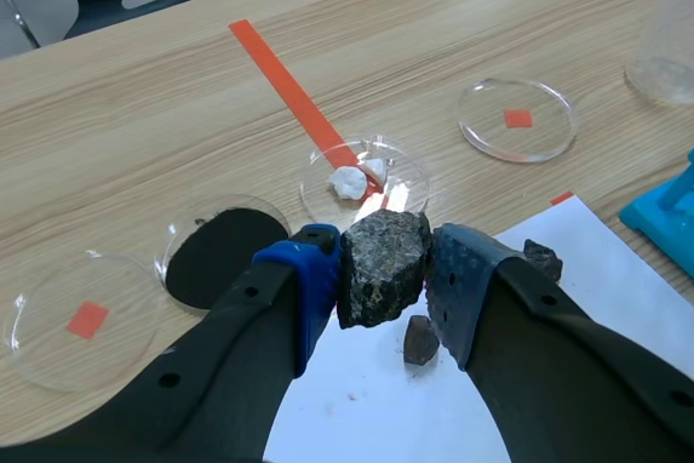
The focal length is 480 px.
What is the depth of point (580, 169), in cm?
33.9
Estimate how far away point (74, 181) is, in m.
0.342
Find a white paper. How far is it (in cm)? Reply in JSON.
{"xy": [384, 441], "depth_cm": 24.0}
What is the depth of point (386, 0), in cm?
46.3
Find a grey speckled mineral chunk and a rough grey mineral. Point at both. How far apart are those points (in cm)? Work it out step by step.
Grey speckled mineral chunk: pixel (388, 245), depth ≈ 13.9 cm
Rough grey mineral: pixel (543, 257), depth ≈ 27.8 cm
Difference across the image ≈ 10.8 cm
Depth difference = 27.8 − 13.9 = 13.9 cm
Distance = √(difference across the image² + depth difference²) = √(10.8² + 13.9²) = 17.6 cm
